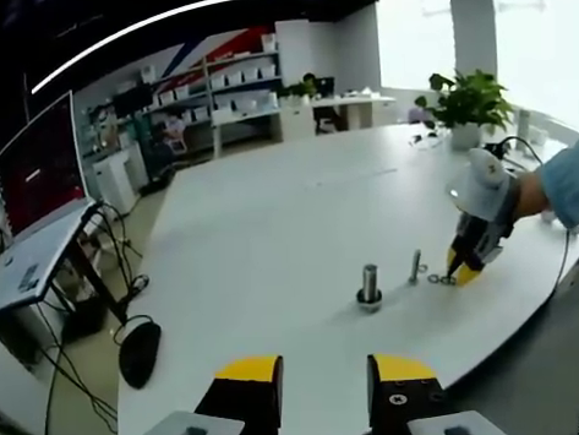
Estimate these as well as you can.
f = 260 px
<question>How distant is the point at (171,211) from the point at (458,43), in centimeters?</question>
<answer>326.3cm</answer>
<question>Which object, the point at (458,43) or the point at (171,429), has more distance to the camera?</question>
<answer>the point at (458,43)</answer>
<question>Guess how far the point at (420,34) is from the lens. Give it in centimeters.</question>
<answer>273.0cm</answer>
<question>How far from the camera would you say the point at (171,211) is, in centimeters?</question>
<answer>77.0cm</answer>
